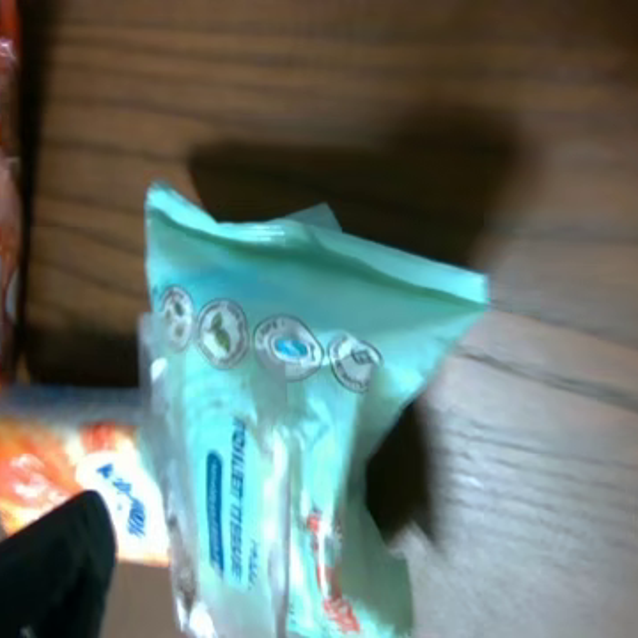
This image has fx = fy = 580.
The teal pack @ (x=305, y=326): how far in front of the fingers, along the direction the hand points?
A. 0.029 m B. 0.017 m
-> A
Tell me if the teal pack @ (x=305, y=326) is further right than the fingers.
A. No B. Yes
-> A
